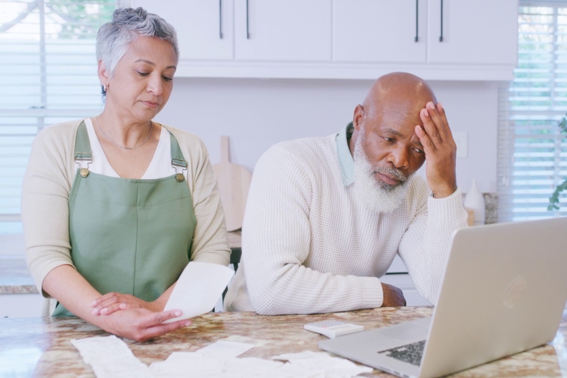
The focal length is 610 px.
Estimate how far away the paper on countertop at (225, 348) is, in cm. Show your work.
Edges: (196, 352), (254, 345)
Actual size: about 10.0 cm
Size in pixels = sqrt((254 - 196)^2 + (352 - 345)^2) = 58 px
Depth = focal length * actual size / size in pixels = 610 * 10.0 / 58 = 105.2 cm
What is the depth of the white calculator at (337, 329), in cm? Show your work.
Edges: (303, 328), (364, 328)
Actual size: about 11.7 cm
Size in pixels = 364 - 303 = 61 px
Depth = focal length * actual size / size in pixels = 610 * 11.7 / 61 = 117.0 cm
